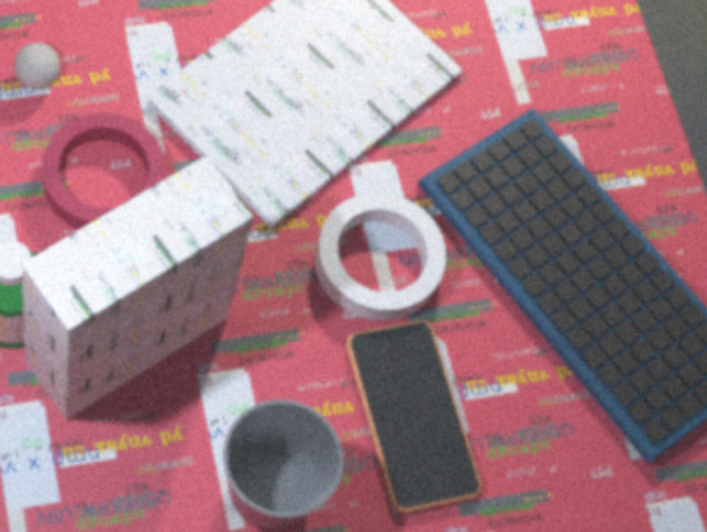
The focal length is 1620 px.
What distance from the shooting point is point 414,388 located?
1.316m

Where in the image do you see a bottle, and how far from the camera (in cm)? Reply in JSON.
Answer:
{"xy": [2, 295], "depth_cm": 119.9}

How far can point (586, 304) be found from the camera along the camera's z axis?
1.364m

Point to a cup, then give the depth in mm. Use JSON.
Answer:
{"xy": [281, 463], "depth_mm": 1275}

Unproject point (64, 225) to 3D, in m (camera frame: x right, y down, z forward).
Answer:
(-0.240, -0.033, 1.331)

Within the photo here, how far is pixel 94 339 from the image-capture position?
114.5 cm

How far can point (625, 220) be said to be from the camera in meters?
1.407

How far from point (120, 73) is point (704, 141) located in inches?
43.37

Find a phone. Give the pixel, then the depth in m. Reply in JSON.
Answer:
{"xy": [412, 416], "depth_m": 1.306}

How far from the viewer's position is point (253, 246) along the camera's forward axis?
1353mm

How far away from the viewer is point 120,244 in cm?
112.4

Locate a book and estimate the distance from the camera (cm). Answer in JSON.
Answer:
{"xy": [303, 88], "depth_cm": 141.2}

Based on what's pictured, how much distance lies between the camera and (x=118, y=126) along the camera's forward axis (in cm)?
135.0

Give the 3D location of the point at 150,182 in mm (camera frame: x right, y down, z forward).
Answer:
(-168, -69, 1334)

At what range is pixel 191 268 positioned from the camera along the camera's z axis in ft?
3.792

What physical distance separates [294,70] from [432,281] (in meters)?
0.232
